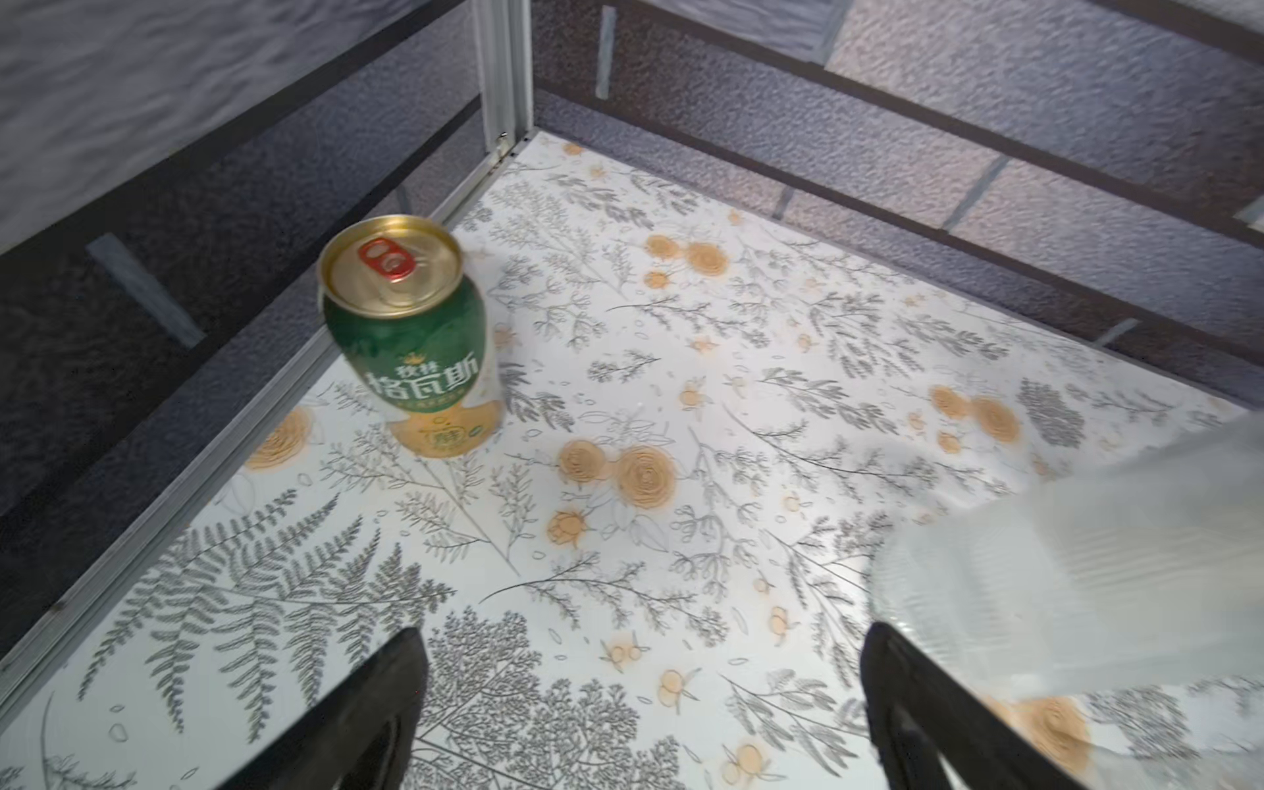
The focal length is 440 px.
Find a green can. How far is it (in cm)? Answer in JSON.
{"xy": [401, 303], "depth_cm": 17.3}
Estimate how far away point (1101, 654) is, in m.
0.174
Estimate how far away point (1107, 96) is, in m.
0.323
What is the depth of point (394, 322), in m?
0.171
